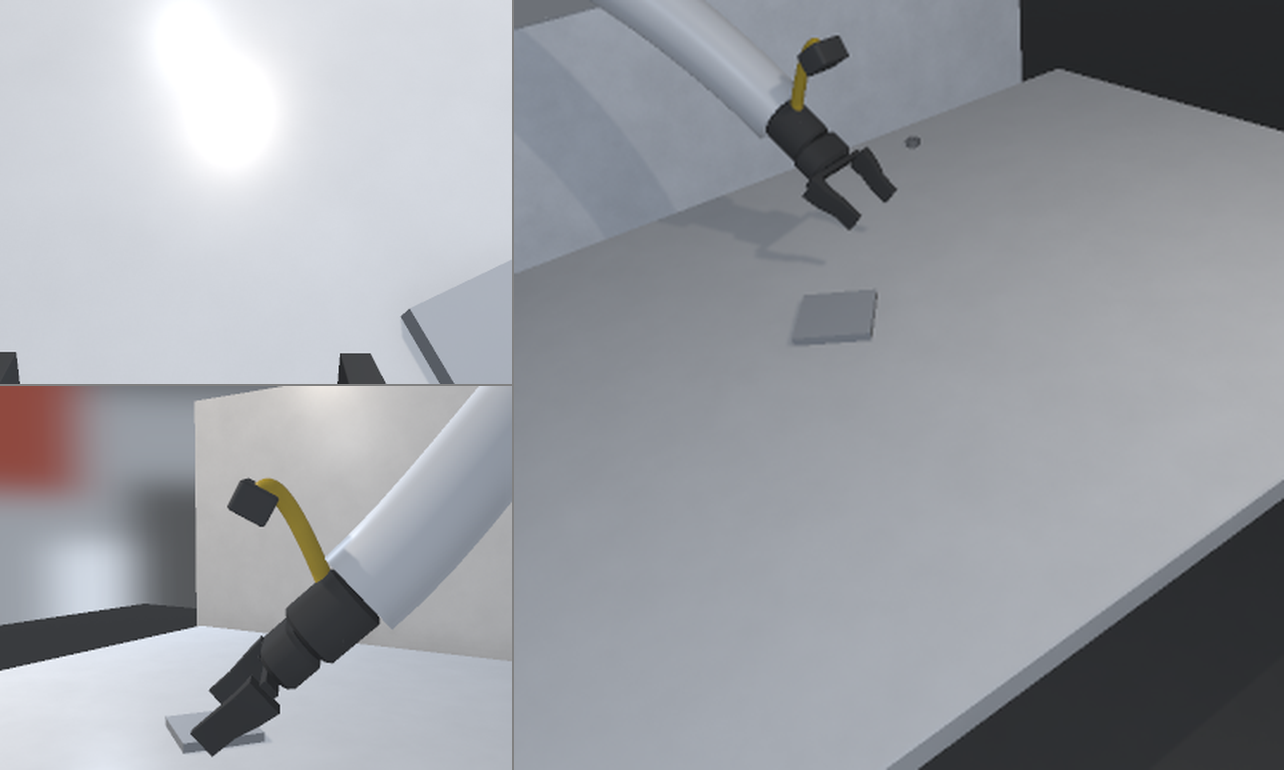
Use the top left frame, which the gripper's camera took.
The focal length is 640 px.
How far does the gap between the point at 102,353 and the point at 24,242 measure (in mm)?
48

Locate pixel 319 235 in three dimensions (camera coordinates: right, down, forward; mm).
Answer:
(23, 16, 239)

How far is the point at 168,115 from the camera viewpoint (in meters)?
0.254

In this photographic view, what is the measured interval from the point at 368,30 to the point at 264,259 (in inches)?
4.86

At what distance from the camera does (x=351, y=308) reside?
0.745 ft

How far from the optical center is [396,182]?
0.254 m

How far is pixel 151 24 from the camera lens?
27.4 cm

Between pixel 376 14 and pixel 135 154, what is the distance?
13.2cm

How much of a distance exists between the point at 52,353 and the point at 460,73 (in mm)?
204

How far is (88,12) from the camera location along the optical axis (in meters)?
0.273

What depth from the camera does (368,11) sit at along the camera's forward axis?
295 millimetres

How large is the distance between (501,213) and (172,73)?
14.3 centimetres

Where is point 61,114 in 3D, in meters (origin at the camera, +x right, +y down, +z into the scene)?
(-0.075, -0.030, 0.248)

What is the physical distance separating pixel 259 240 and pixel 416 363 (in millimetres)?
69

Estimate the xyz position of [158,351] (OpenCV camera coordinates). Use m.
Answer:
(-0.032, 0.052, 0.211)

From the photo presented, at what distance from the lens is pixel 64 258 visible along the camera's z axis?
22.1cm

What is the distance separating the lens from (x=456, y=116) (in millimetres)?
274

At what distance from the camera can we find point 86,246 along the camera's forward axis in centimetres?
22.4
